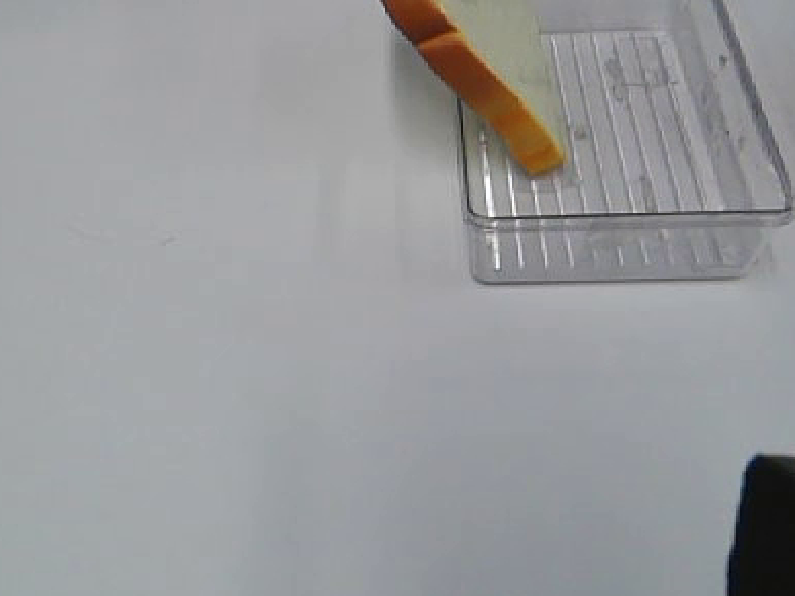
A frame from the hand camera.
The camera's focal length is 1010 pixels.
Operator: Tell me how far the end effector's fingertips are from the crust at column 414, row 9.
a. 7 inches
b. 13 inches
Robot: b
Operator: Tell me how far the end effector's fingertips are from the bread slice at column 474, row 25.
a. 14 inches
b. 3 inches
c. 30 inches
d. 7 inches
Robot: a
